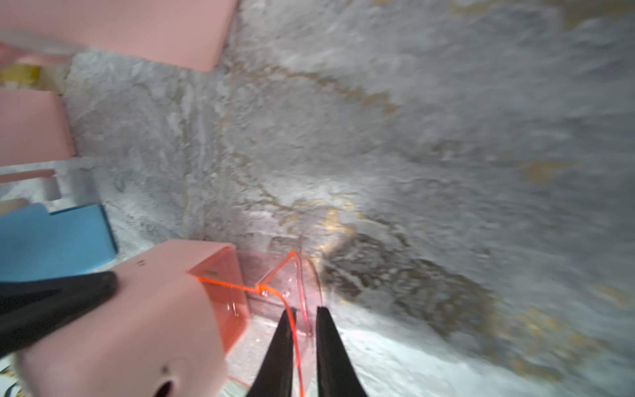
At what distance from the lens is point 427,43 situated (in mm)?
70

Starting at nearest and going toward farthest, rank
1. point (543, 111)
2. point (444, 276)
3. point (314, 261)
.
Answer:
point (543, 111)
point (444, 276)
point (314, 261)

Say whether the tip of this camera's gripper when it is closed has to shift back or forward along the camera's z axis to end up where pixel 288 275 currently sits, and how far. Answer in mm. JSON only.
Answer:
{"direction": "forward", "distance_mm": 23}

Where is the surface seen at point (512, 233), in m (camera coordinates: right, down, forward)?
(0.066, 0.012, 0.071)

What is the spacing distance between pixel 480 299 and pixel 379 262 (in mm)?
36

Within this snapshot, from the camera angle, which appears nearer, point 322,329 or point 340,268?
point 322,329

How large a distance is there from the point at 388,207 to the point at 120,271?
0.413ft

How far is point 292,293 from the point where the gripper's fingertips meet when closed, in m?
0.03

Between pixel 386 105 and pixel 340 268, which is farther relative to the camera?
pixel 340 268

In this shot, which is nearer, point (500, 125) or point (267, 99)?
point (500, 125)

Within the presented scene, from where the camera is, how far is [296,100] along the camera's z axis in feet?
0.30

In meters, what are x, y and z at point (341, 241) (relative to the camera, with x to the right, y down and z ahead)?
(0.015, 0.019, 0.099)

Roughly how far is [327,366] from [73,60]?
24.1 cm

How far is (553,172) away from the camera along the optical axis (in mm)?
64

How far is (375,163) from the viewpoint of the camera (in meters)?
0.09

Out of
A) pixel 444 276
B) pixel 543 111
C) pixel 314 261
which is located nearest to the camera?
pixel 543 111

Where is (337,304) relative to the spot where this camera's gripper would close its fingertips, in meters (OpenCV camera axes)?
(0.014, -0.001, 0.013)

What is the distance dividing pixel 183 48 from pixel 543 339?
0.16m

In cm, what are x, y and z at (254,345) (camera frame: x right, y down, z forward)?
(-3.5, 9.2, 14.5)

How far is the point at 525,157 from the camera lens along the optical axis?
6.6 cm

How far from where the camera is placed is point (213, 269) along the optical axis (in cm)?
11.5

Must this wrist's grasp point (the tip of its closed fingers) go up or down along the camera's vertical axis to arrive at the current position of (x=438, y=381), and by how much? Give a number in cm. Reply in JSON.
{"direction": "down", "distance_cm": 2.4}

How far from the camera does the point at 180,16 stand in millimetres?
79

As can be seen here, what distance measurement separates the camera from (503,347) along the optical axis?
3.17 inches

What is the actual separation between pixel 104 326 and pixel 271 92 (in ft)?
0.33

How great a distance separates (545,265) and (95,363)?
0.459 feet

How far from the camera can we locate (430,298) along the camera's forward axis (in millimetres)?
88
